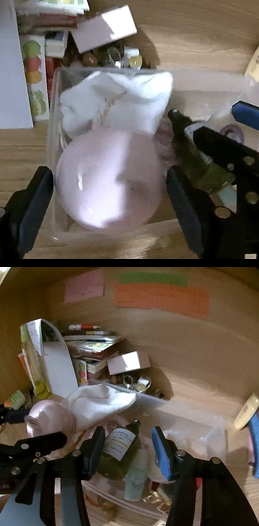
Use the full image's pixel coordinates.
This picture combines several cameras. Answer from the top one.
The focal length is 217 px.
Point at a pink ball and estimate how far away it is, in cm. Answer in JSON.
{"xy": [111, 179], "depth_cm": 8.6}
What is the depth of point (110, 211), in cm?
8.5
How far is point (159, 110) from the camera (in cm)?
16.6
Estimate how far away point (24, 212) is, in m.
0.074
